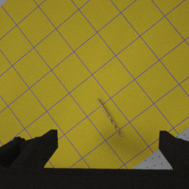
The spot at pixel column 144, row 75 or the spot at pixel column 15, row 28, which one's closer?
spot at pixel column 144, row 75
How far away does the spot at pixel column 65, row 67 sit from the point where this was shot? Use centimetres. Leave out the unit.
17.2
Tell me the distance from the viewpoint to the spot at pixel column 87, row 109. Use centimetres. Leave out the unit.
16.8
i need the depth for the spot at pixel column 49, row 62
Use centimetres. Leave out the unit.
17.5
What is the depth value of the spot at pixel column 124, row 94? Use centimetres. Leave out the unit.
16.0
